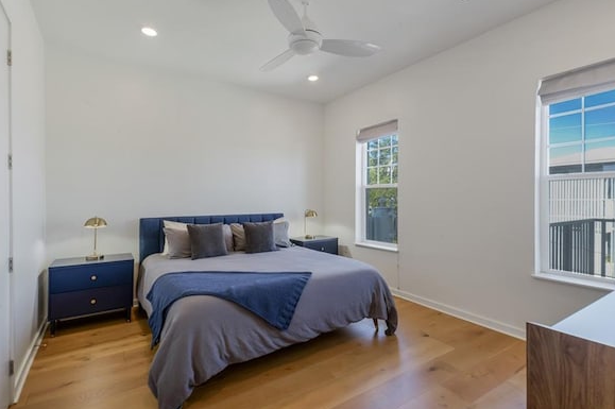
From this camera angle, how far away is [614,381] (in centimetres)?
94

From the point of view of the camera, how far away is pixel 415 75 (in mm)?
3702

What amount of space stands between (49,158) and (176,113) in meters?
1.42

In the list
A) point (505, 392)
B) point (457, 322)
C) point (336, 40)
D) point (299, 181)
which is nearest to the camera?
point (505, 392)

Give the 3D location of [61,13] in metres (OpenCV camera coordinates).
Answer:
(-2.10, -1.63, 2.62)

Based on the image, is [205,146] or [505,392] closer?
[505,392]

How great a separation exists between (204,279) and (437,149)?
2.77 metres

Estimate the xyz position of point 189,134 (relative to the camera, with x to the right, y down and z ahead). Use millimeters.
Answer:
(-1514, -896, 3967)

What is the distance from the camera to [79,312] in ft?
9.52

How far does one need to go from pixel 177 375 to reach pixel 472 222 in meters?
2.91

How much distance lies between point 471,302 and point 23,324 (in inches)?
153

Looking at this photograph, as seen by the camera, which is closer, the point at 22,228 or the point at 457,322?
the point at 22,228

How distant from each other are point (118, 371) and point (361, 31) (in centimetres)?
350

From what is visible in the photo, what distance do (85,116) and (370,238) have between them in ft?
12.7

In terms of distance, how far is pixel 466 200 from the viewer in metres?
3.23

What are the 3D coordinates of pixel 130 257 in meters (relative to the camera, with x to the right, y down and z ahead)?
(-1.89, 0.57, 3.28)

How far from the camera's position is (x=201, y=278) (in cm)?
241

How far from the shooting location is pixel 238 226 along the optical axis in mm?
3892

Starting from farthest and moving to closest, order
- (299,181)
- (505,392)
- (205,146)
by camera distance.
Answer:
(299,181)
(205,146)
(505,392)

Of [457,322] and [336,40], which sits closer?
[336,40]

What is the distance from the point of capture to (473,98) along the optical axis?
3.16m

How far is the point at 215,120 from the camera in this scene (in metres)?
4.16

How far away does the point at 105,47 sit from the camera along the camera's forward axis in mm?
3180
